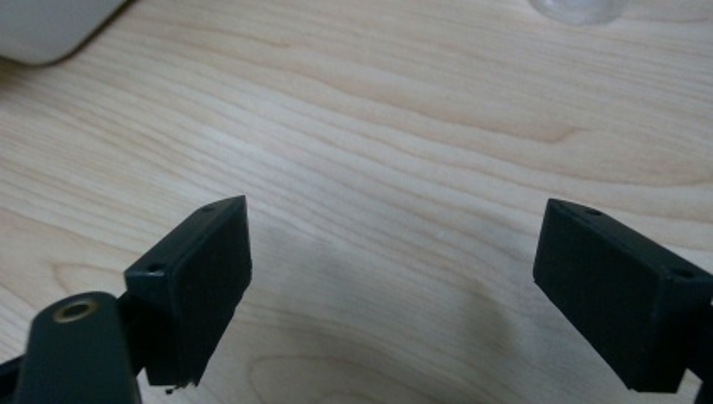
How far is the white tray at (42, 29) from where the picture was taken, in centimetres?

approximately 15.7 cm

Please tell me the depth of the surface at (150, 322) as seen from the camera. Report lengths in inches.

approximately 2.5 in

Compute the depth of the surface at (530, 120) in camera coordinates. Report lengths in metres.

approximately 0.149 m

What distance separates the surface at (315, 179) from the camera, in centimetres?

approximately 13.7 cm

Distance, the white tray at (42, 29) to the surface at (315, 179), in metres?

approximately 0.139 m

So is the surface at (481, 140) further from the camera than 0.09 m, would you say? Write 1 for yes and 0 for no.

1

